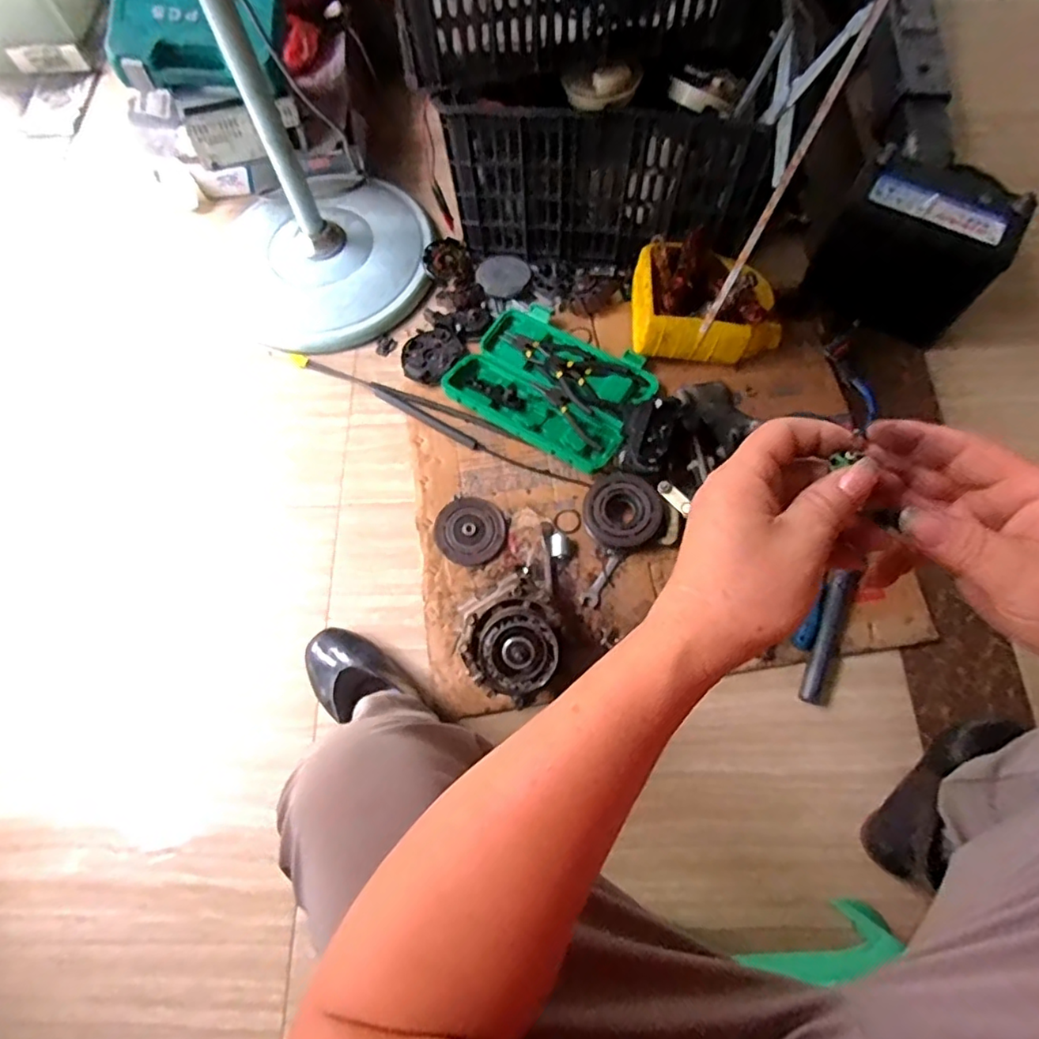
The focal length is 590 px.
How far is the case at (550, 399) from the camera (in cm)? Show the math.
Opposite edges: (451, 366), (617, 454)
Real span ~ 30.2 cm
Apparent span = sqrt((617 - 451)**2 + (454 - 366)**2) = 188 px
Distance = focal length * real span / apparent span = 590 * 30.2 / 188 = 94.8 cm
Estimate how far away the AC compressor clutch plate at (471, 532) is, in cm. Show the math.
Opposite edges: (433, 532), (508, 532)
Real span ~ 11.4 cm
Apparent span = 508 - 433 = 75 px
Distance = focal length * real span / apparent span = 590 * 11.4 / 75 = 89.7 cm
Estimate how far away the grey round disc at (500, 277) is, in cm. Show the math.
Opposite edges: (475, 276), (531, 276)
Real span ~ 10.0 cm
Apparent span = 531 - 475 = 56 px
Distance = focal length * real span / apparent span = 590 * 10.0 / 56 = 105.4 cm
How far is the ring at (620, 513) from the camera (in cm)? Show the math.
Opposite edges: (582, 509), (668, 509)
Real span ~ 12.5 cm
Apparent span = 668 - 582 = 86 px
Distance = focal length * real span / apparent span = 590 * 12.5 / 86 = 85.8 cm
